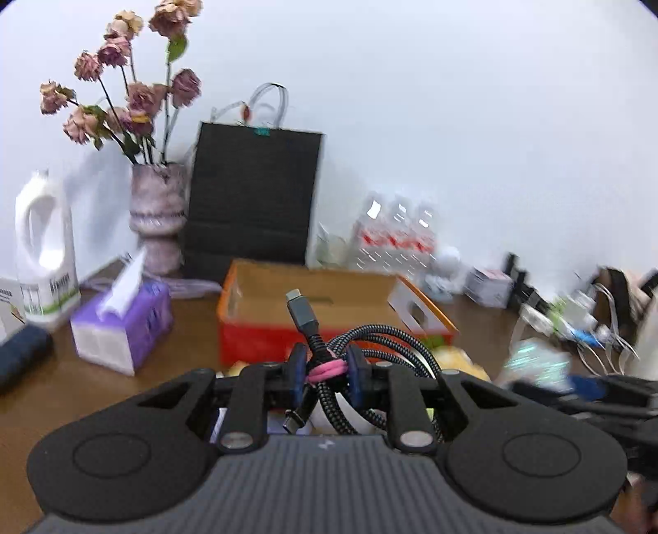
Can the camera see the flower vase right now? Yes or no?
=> Yes.
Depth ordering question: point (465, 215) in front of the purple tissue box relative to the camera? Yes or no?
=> No.
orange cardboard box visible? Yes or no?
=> Yes.
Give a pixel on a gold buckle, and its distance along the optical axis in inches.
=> I'd need a view that shows the gold buckle, and this one doesn't.
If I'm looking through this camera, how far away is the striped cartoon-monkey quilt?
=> I don't see any striped cartoon-monkey quilt in this image.
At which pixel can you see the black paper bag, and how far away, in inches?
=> (251, 197), 22.3 inches
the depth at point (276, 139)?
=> Roughly 21.4 inches from the viewpoint.
